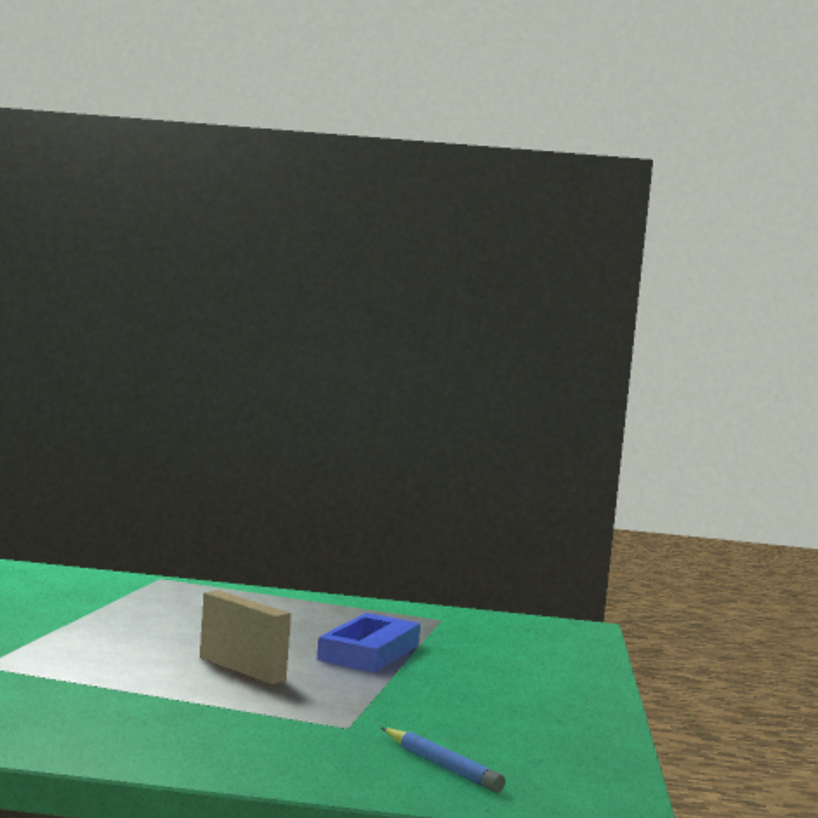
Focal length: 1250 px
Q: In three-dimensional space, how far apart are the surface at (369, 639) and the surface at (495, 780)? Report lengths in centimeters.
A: 28.8
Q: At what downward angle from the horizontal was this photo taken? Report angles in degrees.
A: 6
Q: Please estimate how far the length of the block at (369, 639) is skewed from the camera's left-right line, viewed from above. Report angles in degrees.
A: 67
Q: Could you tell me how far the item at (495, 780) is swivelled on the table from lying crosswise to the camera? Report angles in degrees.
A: 47
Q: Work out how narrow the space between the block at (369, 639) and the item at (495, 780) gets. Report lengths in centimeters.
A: 15.1
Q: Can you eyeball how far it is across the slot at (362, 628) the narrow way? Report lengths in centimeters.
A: 2.9
